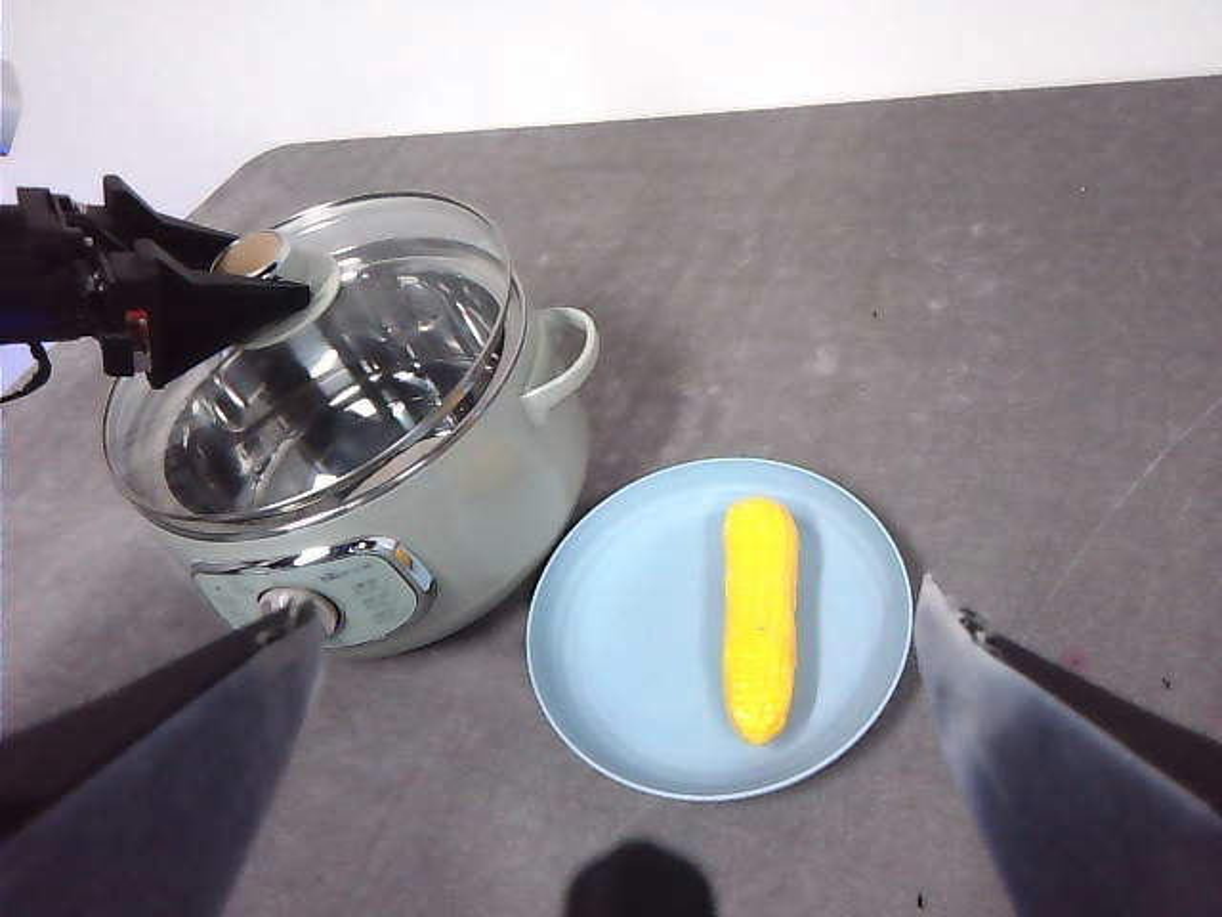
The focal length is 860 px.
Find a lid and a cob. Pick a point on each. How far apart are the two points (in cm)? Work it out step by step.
Lid: pixel (384, 365), depth ≈ 55.9 cm
Cob: pixel (762, 616), depth ≈ 41.5 cm
Gap in the image plane ≈ 26.1 cm
Depth gap = 55.9 - 41.5 = 14.4 cm
Straight-line distance = sqrt(gap in the image plane^2 + depth gap^2) = sqrt(26.1^2 + 14.4^2) = 29.8 cm
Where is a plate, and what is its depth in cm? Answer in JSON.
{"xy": [631, 652], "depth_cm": 45.6}
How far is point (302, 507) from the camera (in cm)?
40.1
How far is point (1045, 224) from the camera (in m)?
0.60
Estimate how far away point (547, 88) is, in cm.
86.8
